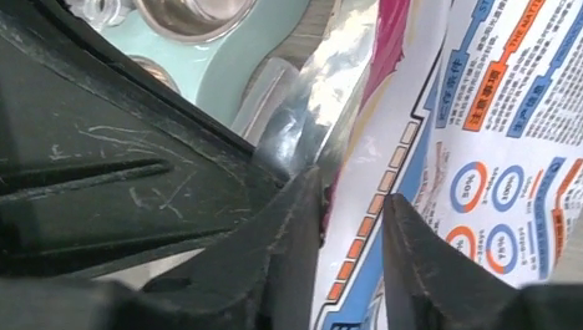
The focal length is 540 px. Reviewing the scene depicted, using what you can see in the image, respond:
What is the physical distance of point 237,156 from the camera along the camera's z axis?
0.479 feet

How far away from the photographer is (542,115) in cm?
22.3

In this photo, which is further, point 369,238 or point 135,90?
point 369,238

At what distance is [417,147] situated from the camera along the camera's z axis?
0.526ft

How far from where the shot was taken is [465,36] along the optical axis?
175 millimetres

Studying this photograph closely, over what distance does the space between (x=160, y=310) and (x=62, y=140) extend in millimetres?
108

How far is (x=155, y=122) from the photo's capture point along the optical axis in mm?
139

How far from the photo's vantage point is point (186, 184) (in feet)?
0.480

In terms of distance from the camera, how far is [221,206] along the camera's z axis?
0.149 metres

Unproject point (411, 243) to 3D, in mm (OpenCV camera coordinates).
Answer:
(23, 15, 101)

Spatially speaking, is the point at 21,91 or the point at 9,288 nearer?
the point at 9,288

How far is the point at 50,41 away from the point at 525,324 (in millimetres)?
121

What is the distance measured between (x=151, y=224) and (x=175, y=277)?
64mm

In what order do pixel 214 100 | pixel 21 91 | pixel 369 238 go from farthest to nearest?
pixel 214 100 → pixel 369 238 → pixel 21 91

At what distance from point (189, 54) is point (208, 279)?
389 mm

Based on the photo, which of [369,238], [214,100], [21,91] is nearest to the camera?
[21,91]

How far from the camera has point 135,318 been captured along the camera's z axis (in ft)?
0.139

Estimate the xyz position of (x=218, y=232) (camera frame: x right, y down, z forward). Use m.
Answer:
(-0.019, 0.018, 0.151)

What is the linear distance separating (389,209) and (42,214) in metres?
0.088

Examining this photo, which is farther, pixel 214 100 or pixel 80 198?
pixel 214 100

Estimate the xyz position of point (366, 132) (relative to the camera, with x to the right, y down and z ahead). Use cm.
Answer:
(2.1, -0.9, 14.5)

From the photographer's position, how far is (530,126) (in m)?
0.221
